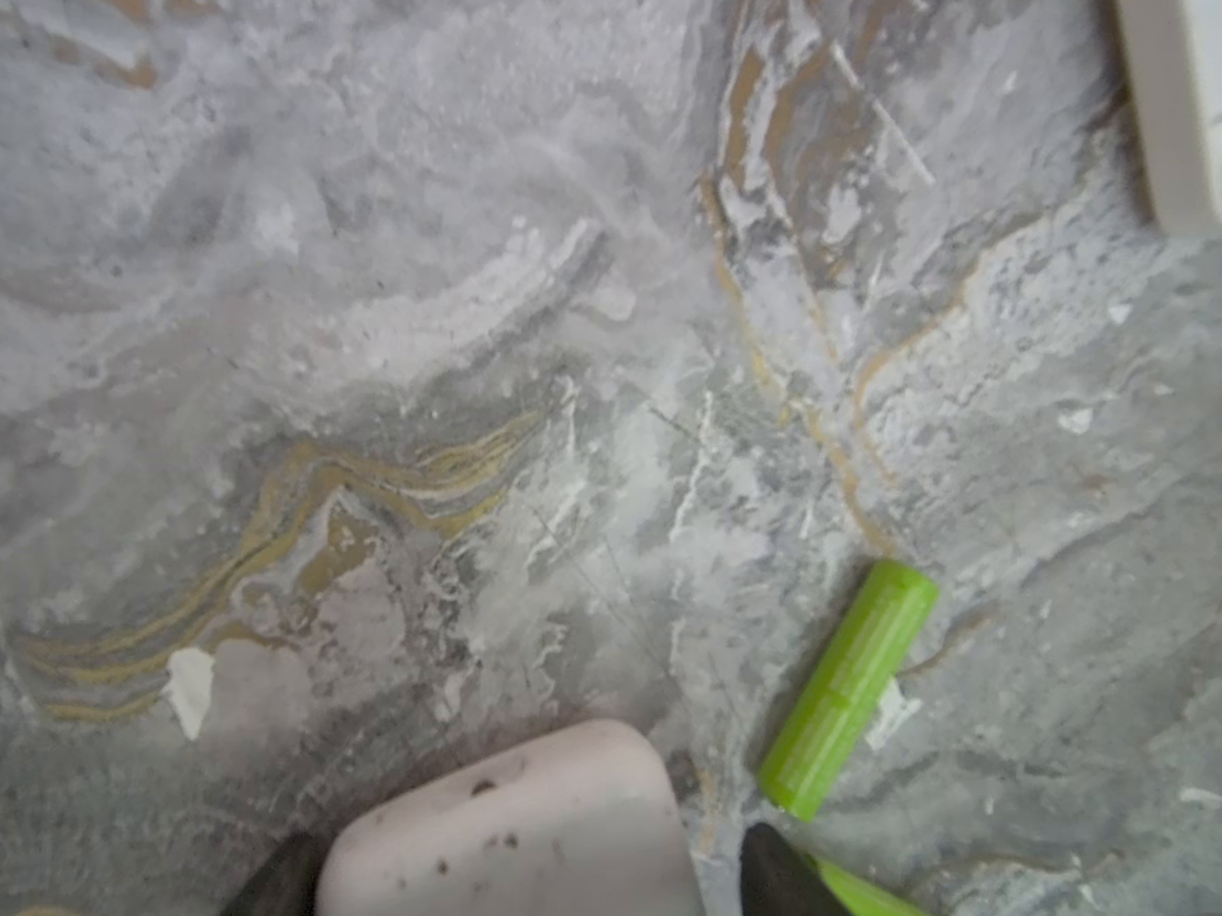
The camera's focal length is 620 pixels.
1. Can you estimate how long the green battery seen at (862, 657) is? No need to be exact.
4 cm.
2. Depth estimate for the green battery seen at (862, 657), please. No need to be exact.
10 cm.
